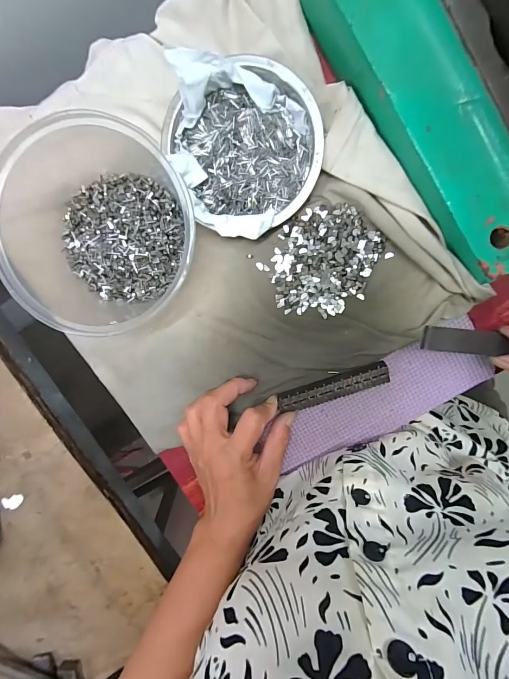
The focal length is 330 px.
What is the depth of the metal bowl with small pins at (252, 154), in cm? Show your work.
Opposite edges: (243, 55), (243, 238)
True span ~ 14.0 cm
Span in the image = 238 - 55 = 183 px
Distance = focal length * true span / span in the image = 330 * 14.0 / 183 = 25.2 cm
